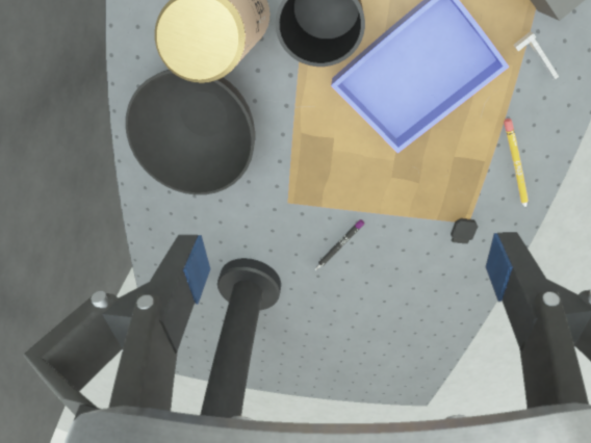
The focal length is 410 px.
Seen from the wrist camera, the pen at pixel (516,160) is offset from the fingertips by 19.6 centimeters right.
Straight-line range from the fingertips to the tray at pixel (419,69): 31.4 centimeters.
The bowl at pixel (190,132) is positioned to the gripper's left.
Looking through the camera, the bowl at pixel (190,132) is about 44.0 centimeters away.
